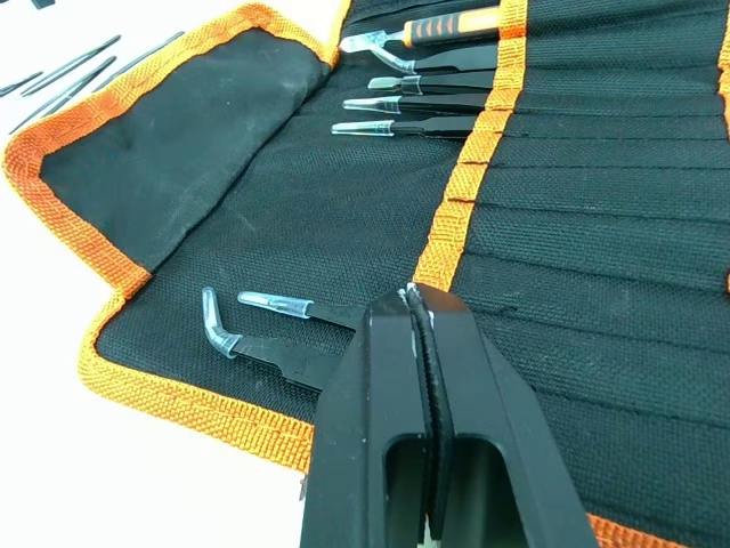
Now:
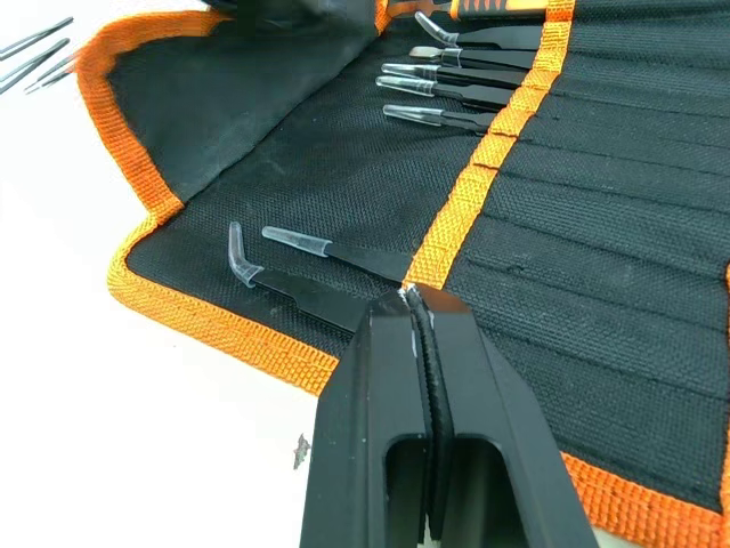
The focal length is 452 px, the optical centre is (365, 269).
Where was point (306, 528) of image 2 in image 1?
on the gripper
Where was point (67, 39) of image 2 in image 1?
[113, 57]
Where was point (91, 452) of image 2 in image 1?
[109, 480]
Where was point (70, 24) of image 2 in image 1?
[115, 43]
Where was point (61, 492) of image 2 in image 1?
[79, 520]
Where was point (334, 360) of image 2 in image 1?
hidden
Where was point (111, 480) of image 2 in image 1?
[125, 510]
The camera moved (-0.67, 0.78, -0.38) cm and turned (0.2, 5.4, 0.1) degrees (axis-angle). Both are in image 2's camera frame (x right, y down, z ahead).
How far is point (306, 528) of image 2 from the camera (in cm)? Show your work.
In image 1: it moves with the camera, so can't triangulate
Estimated depth ~ 5.1 cm
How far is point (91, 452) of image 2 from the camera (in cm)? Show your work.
In image 1: (109, 480)
Lens distortion: small
Without the rotation = (109, 480) rotated by (-0.2, -5.4, -0.1) degrees = (49, 495)
Disparity in y = 495 - 452 = 43 px
Pixels from centre = 495 - 269 = 226 px
Depth = (focal length * move down - pixels from centre * move ahead) / disparity = (452 * 0.78 - 226 * (-0.38)) / 43 = (352.56 - (-85.88)) / 43 = 438.44 / 43 = 10.2 cm
